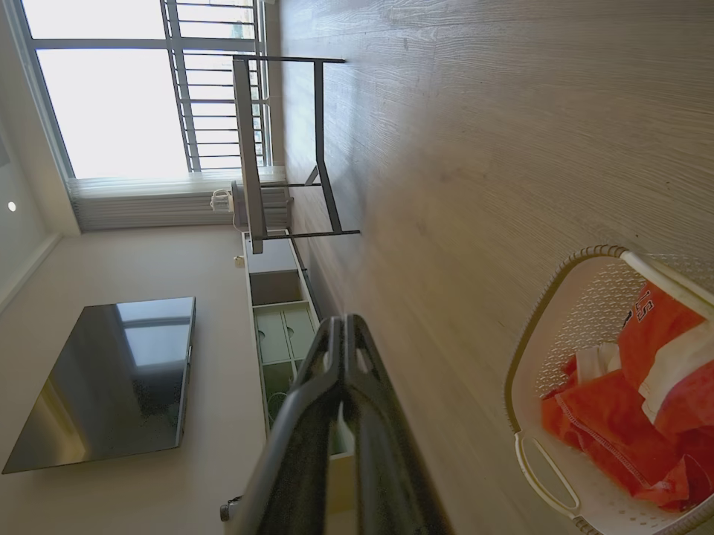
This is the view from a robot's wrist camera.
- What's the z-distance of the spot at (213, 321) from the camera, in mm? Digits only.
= 2292
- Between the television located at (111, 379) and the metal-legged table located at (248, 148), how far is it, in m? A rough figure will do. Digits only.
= 1.33
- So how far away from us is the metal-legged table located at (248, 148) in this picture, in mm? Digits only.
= 1291
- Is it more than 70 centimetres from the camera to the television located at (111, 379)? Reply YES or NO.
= YES
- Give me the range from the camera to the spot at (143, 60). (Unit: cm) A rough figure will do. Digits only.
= 287
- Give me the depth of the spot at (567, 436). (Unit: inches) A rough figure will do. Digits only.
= 18
